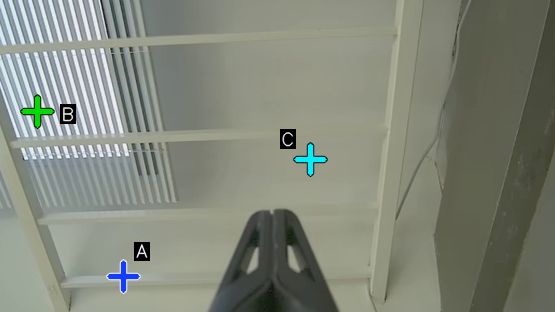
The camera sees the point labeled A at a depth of 1030 mm.
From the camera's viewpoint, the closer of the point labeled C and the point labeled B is the point labeled B.
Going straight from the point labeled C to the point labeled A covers 609 mm.
